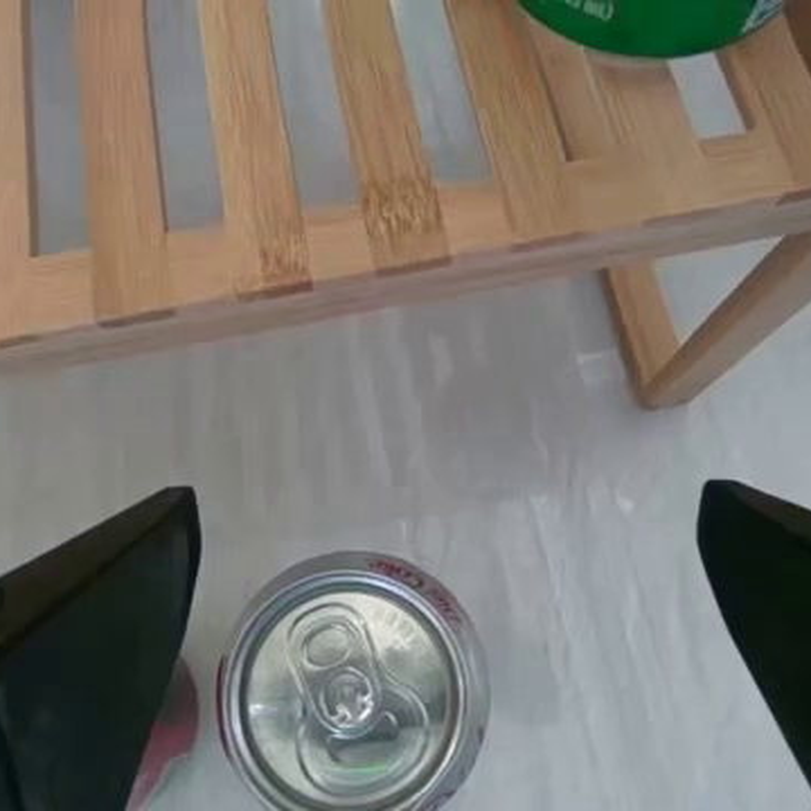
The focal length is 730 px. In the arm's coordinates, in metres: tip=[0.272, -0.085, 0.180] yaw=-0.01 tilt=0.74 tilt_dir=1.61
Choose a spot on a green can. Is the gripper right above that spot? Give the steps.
Green can: pixel (679, 34)
Spot straight below the gripper: (438, 585)
Gap right in the picture ≈ 0.047 m
Gap up in the picture ≈ 0.094 m
Picture right, in the arm's axes = (cos(yaw), sin(yaw)) = (cos(-0.01), sin(-0.01)) = (1.000, -0.010)
Picture up, in the arm's axes = (-sin(yaw), cos(yaw)) = (0.010, 1.000)
Move = gap right × picture right + gap up × picture up = 0.047 × (1.000, -0.010) + 0.094 × (0.010, 1.000) = (0.048, 0.094) m
Goal = tip + move = (0.272, -0.085) + (0.048, 0.094) = (0.320, 0.009) m
Length of the move = √(0.048² + 0.094²) = 0.106 m
Lined up (within 0.02 m)? 0.106 ≥ 0.02, so no
